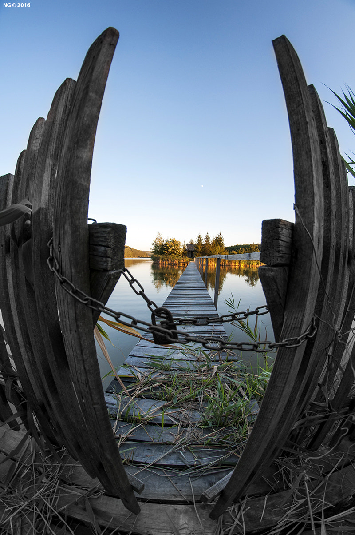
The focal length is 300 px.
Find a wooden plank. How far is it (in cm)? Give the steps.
Location: (79, 267)
Endpoints: (90, 46), (109, 492)
Size in pixels = sqrt((109 - 90)**2 + (492 - 46)**2) = 446 px
Real size ~ 148.5 cm
Depth = focal length * real size / size in pixels = 300 * 148.5 / 446 = 99.9 cm
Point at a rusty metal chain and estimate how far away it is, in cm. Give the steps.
Location: (173, 322)
Endpoints: (51, 270), (297, 345)
Size in pixels = sqrt((297 - 51)**2 + (345 - 270)**2) = 257 px
Real size ~ 86.9 cm
Depth = focal length * real size / size in pixels = 300 * 86.9 / 257 = 101.4 cm
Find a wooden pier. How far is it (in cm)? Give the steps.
Location: (165, 420)
Endpoints: (159, 532), (191, 262)
Size in pixels = sqrt((191 - 159)**2 + (532 - 262)**2) = 272 px
Real size ~ 130.3 cm
Depth = focal length * real size / size in pixels = 300 * 130.3 / 272 = 143.7 cm
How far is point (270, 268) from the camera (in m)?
1.00
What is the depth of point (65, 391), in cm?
108.2
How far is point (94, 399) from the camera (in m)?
1.04
